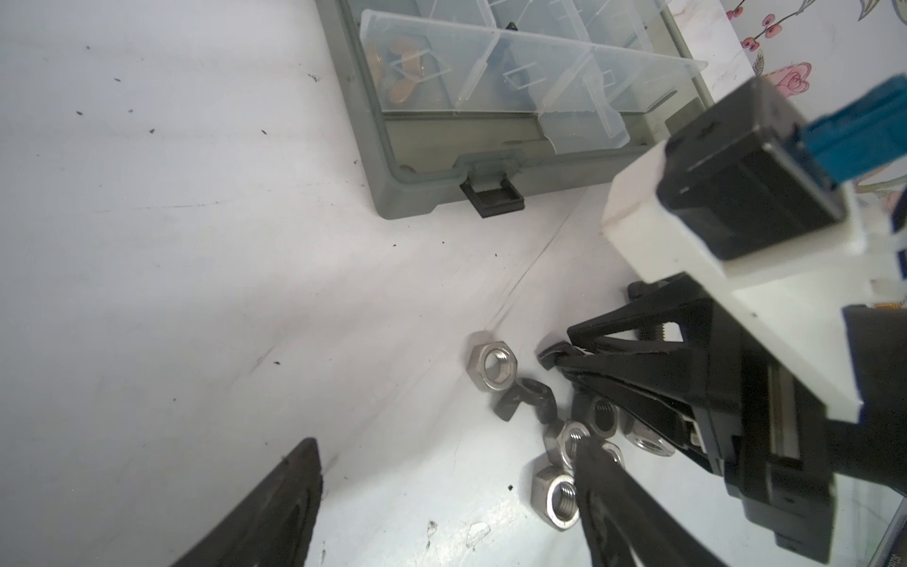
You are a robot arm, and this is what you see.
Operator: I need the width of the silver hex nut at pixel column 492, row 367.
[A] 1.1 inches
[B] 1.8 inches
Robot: A
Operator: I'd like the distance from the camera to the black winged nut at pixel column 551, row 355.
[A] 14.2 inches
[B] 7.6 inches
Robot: B
